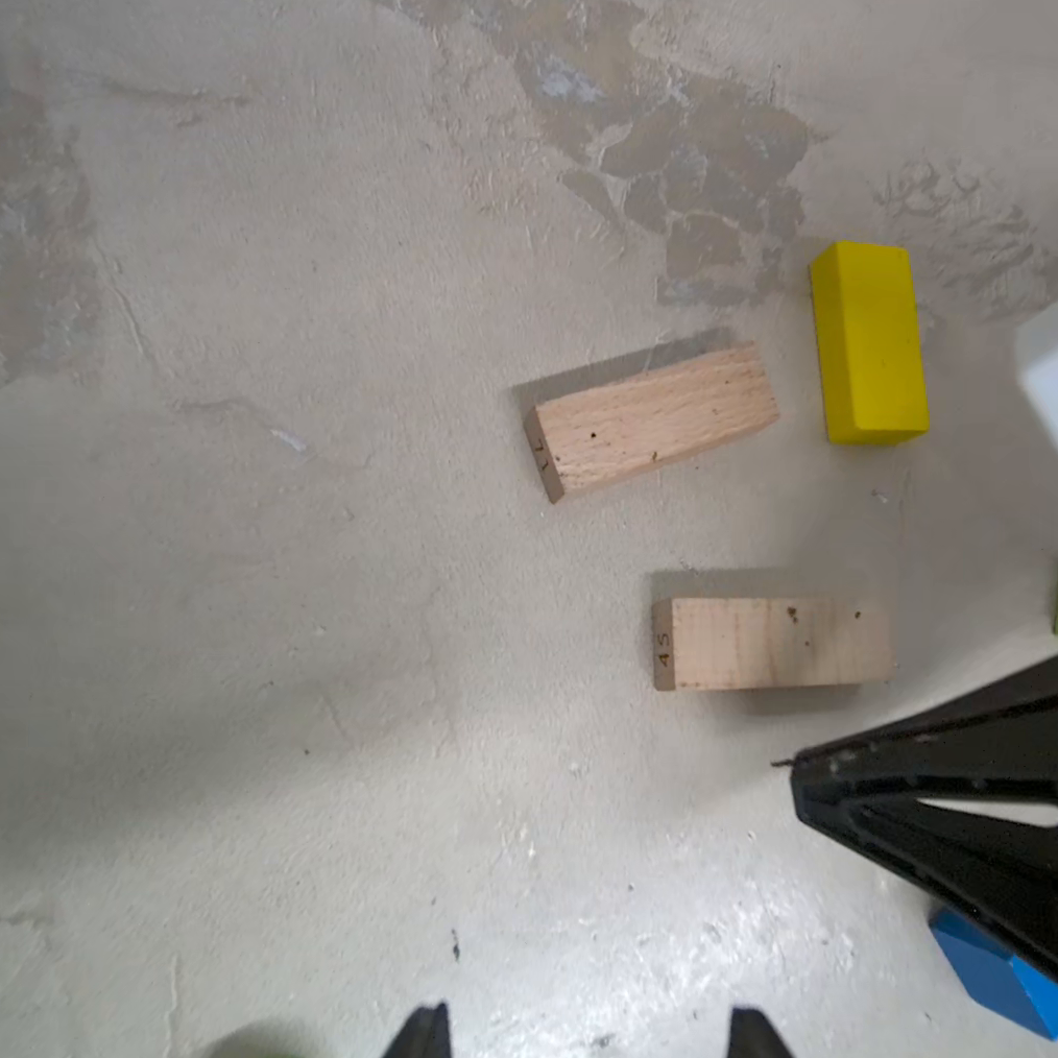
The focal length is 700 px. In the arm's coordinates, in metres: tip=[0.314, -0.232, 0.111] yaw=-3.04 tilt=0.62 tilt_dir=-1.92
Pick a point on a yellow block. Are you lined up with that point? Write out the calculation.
Yellow block: at (862, 281)
Spot straight below the gripper: (472, 820)
Error right in the image: about 0.126 m
Error up in the image: about 0.156 m
Image right, in the arm's axes = (cos(yaw), sin(yaw)) = (cos(-3.04), sin(-3.04)) = (-0.995, -0.101)
Image up, in the arm's axes = (-sin(yaw), cos(yaw)) = (0.101, -0.995)
Move = error right * image right + error up * image up = 0.126 * (-0.995, -0.101) + 0.156 * (0.101, -0.995) = (-0.110, -0.168) m
Target = tip + move = (0.314, -0.232) + (-0.110, -0.168) = (0.204, -0.400) m
Distance to move = sqrt((-0.110)^2 + (-0.168)^2) = 0.201 m
Lined up (within 0.02 m)? 0.201 >= 0.02, so no
